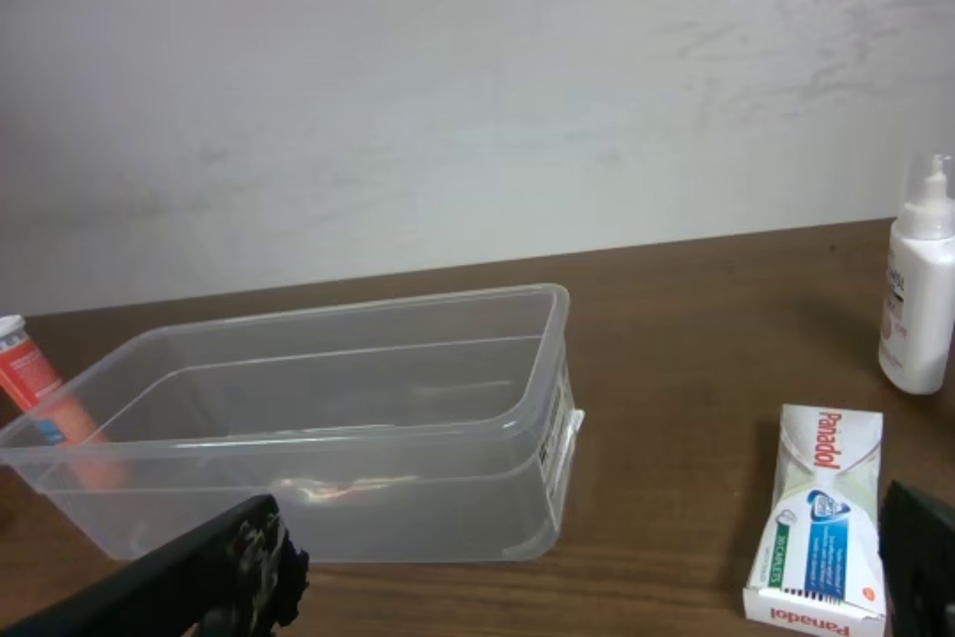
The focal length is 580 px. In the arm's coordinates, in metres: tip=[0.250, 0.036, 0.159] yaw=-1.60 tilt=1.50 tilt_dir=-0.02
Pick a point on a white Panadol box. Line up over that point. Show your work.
White Panadol box: pixel (817, 514)
Going straight down, the gripper lands: below the image
Error right in the image ~ 0.088 m
Error up in the image ~ 0.110 m
Image right, in the arm's axes = (cos(yaw), sin(yaw)) = (cos(-1.60), sin(-1.60)) = (-0.029, -1.000)
Image up, in the arm's axes = (-sin(yaw), cos(yaw)) = (1.000, -0.029)
Move = error right * image right + error up * image up = 0.088 * (-0.029, -1.000) + 0.110 * (1.000, -0.029) = (0.107, -0.091) m
New position = tip + move = (0.250, 0.036) + (0.107, -0.091) = (0.357, -0.055) m
Length of the move = sqrt(0.107**2 + (-0.091)**2) = 0.140 m
Lined up before the move (within 0.02 m)? 0.140 >= 0.02, so no
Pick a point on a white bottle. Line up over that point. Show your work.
White bottle: pixel (924, 275)
Going straight down, the gripper lands: below the image
Error right in the image ~ 0.181 m
Error up in the image ~ 0.213 m
Image right, in the arm's axes = (cos(yaw), sin(yaw)) = (cos(-1.60), sin(-1.60)) = (-0.029, -1.000)
Image up, in the arm's axes = (-sin(yaw), cos(yaw)) = (1.000, -0.029)
Move = error right * image right + error up * image up = 0.181 * (-0.029, -1.000) + 0.213 * (1.000, -0.029) = (0.208, -0.187) m
New position = tip + move = (0.250, 0.036) + (0.208, -0.187) = (0.458, -0.151) m
Length of the move = sqrt(0.208**2 + (-0.187)**2) = 0.280 m
Lined up before the move (within 0.02 m)? 0.280 >= 0.02, so no
